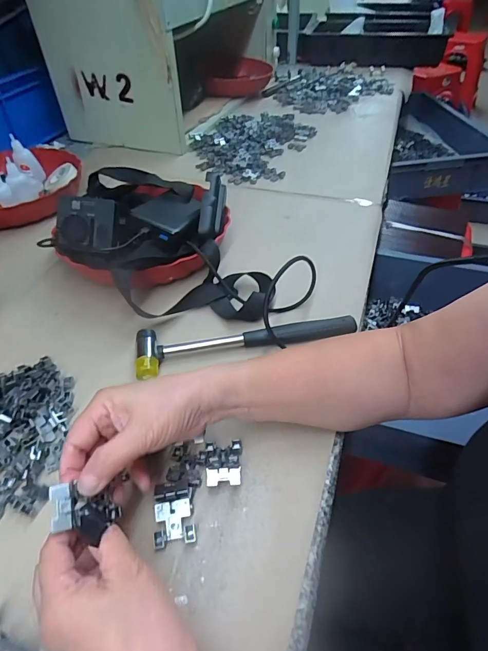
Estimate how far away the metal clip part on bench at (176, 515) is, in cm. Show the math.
Edge pixels: (161, 484), (164, 548)
True size ≈ 5.2 cm
Size in the image = sqrt((164 - 161)^2 + (548 - 484)^2) = 64 px
Focal length ≈ 400 px
Depth = focal length * true size / size in the image = 400 * 5.2 / 64 = 32.5 cm
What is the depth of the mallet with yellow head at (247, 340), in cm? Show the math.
Edge pixels: (134, 366), (352, 316)
True size ≈ 25.3 cm
Size in the image = sqrt((352 - 134)^2 + (366 - 316)^2) = 224 px
Depth = focal length * true size / size in the image = 400 * 25.3 / 224 = 45.2 cm
